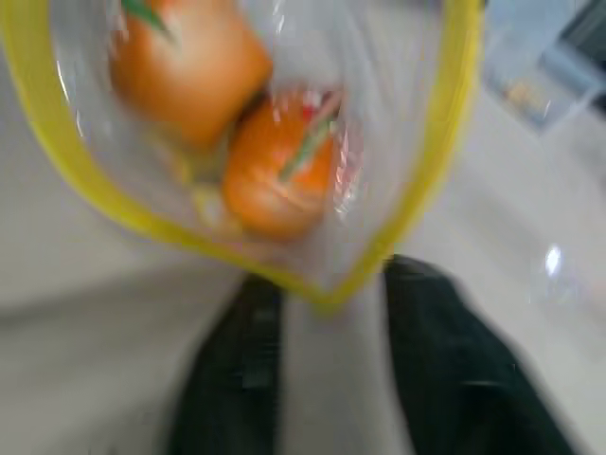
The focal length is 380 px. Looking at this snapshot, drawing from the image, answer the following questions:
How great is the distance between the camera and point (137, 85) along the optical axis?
0.088 meters

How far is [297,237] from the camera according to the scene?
11.5 centimetres

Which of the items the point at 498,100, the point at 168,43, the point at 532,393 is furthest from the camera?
the point at 498,100

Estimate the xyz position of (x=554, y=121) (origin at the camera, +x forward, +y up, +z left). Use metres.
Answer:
(0.337, 0.099, -0.235)

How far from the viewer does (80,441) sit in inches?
3.25

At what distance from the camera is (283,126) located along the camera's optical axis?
108 mm

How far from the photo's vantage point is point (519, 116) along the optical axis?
327mm

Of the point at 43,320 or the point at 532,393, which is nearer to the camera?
the point at 532,393

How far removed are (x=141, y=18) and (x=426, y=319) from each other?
0.089 meters

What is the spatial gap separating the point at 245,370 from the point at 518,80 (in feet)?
1.251

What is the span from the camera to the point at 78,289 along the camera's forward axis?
3.98 inches

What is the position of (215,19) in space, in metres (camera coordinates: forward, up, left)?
(0.089, 0.051, 0.020)

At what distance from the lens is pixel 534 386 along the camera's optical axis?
0.203ft

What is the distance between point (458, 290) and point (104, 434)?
3.33 inches

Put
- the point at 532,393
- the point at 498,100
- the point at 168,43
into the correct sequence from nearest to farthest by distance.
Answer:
the point at 532,393, the point at 168,43, the point at 498,100

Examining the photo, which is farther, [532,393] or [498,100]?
[498,100]

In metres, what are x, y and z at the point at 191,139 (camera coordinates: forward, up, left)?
(0.100, 0.024, 0.028)

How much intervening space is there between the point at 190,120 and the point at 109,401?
0.236ft

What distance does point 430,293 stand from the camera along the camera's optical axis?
75mm

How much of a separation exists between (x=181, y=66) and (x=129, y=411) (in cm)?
8.3

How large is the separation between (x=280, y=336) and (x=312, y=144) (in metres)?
0.060

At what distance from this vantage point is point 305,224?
112mm

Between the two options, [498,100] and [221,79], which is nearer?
[221,79]
